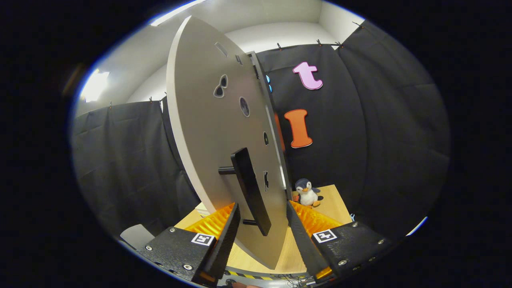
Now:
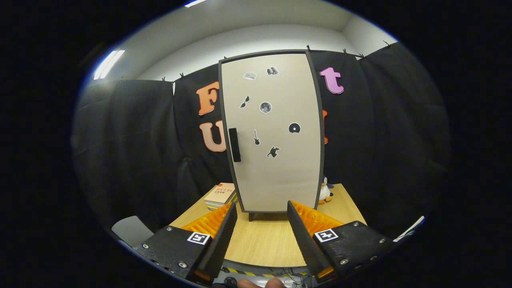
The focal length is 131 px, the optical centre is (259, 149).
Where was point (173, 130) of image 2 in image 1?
[166, 146]
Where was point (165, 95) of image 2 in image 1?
[155, 114]
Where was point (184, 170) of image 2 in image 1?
[181, 182]
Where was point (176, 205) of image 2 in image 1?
[178, 216]
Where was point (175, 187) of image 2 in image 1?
[174, 199]
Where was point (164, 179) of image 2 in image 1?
[163, 193]
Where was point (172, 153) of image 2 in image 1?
[167, 168]
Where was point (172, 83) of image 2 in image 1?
[159, 102]
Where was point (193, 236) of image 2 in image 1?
on the gripper
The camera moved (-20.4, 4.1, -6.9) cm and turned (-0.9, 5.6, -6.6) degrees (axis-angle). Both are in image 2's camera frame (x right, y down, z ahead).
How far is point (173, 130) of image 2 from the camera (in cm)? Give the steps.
In image 1: (166, 146)
Lens distortion: too large to triangulate
Depth by eye ≈ 106.4 cm
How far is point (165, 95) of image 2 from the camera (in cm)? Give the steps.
In image 1: (155, 114)
Lens distortion: too large to triangulate
Depth by eye ≈ 96.8 cm
